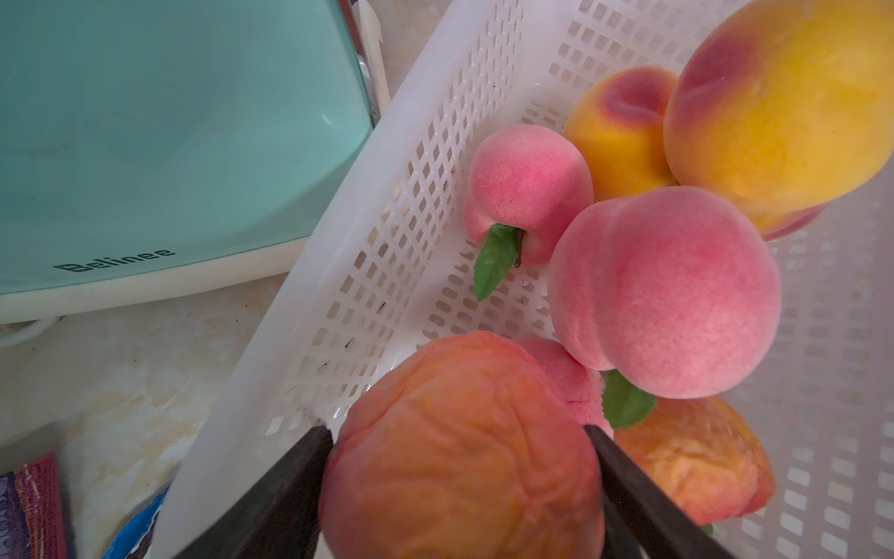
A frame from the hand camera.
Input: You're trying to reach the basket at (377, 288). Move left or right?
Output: left
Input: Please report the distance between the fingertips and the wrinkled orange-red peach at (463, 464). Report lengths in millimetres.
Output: 35 millimetres
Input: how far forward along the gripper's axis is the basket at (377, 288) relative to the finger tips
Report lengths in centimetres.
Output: 6 centimetres
